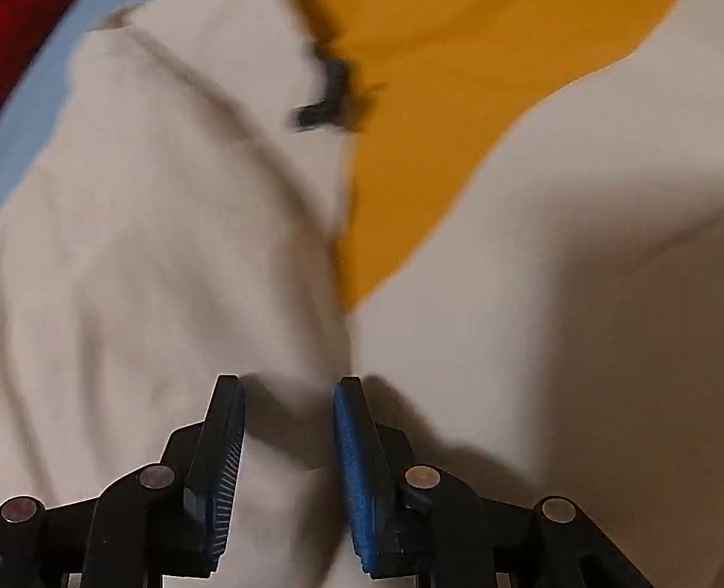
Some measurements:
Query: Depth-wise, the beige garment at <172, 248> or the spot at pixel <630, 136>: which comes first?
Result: the spot at pixel <630, 136>
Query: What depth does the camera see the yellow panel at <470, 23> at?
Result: 13.1 centimetres
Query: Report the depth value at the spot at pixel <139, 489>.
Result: 7.1 centimetres
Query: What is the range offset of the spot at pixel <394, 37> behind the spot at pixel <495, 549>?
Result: 7.5 centimetres
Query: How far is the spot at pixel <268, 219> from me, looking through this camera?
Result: 14.0 centimetres
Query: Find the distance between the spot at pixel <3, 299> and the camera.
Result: 22.6 centimetres
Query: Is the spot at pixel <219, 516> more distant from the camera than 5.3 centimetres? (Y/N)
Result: Y
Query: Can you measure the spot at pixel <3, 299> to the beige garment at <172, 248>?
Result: 17.5 centimetres
